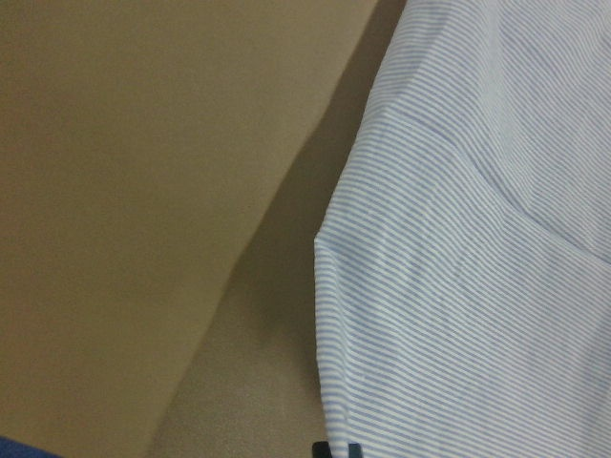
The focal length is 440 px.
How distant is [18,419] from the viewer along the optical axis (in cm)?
16.8

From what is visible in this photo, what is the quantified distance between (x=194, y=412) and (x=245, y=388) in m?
0.024

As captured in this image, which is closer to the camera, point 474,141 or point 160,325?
point 160,325

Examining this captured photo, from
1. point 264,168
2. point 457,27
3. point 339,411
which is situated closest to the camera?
point 339,411

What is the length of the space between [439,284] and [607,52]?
0.594 feet

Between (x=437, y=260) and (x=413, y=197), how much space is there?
3.5 cm

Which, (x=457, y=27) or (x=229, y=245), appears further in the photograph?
(x=457, y=27)

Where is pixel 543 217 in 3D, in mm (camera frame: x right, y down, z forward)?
(134, -8, 250)

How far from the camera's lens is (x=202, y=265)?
191 mm

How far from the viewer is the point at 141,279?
183 millimetres

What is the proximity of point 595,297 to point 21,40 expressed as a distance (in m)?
0.318

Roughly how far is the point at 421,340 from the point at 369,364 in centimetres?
3.2

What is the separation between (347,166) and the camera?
8.13 inches

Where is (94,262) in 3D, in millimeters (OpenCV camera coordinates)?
(-84, 12, 177)

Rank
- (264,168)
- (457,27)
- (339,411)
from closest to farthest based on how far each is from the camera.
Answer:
(339,411), (264,168), (457,27)

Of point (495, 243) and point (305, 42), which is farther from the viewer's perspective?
point (495, 243)

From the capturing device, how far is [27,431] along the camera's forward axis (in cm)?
16.9

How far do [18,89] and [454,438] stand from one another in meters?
0.249

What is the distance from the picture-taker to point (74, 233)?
17.4 centimetres

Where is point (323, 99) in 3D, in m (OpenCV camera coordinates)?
(0.008, -0.062, 0.209)

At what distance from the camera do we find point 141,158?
0.182 meters

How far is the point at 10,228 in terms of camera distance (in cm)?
16.7

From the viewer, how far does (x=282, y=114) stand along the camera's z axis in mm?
202
